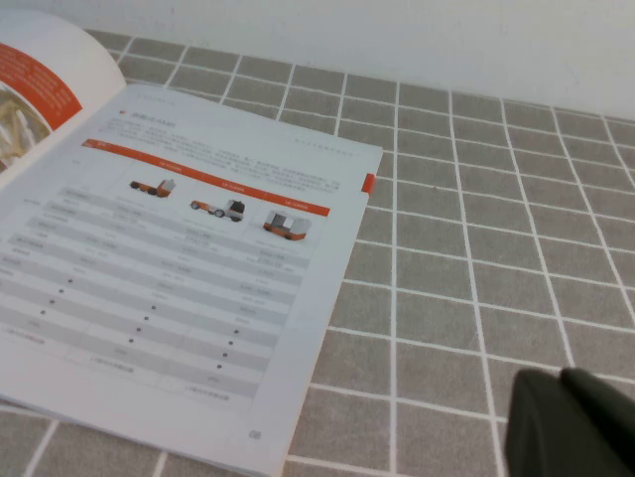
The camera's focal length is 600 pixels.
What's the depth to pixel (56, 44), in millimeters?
438 millimeters.
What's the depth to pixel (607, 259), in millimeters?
414 millimeters.
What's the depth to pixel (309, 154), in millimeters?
458 millimeters.
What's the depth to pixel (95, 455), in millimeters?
255 millimeters.
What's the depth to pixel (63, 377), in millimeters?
279 millimeters.
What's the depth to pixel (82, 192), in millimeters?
378 millimeters.
